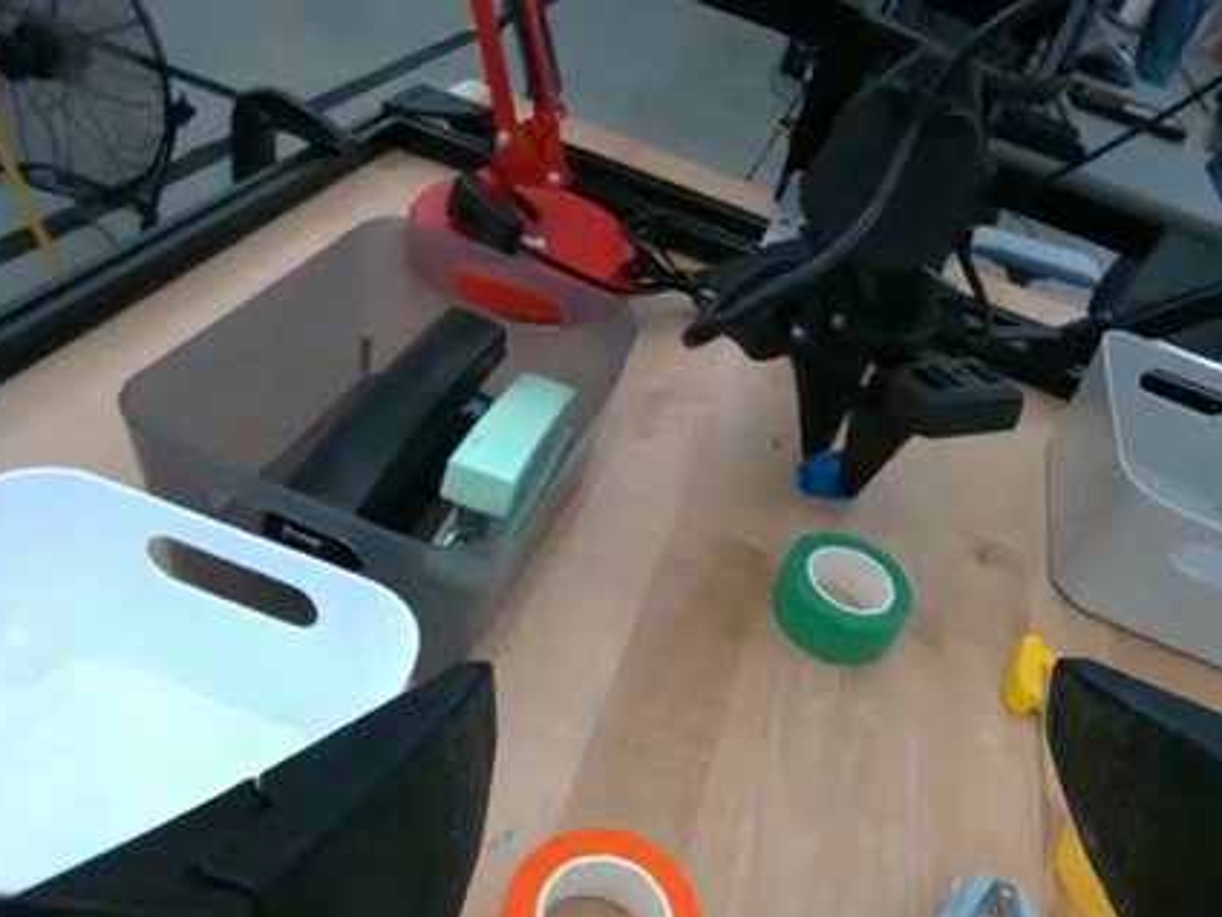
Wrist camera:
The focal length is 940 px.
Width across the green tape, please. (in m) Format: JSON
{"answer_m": 0.057}
